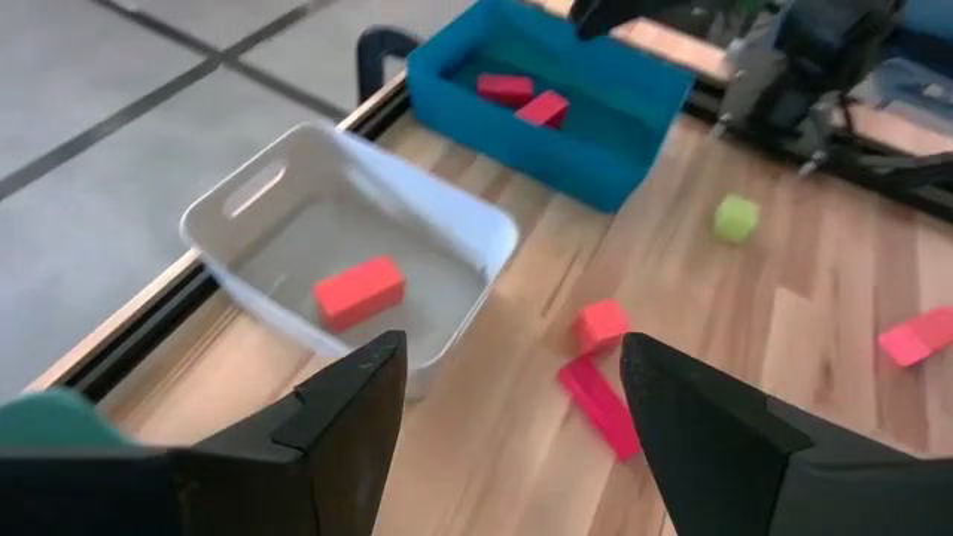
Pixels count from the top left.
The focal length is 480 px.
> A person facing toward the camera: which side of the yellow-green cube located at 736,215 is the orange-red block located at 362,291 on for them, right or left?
right
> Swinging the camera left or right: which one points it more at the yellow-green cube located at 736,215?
right
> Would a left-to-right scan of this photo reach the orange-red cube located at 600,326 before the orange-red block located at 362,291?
no
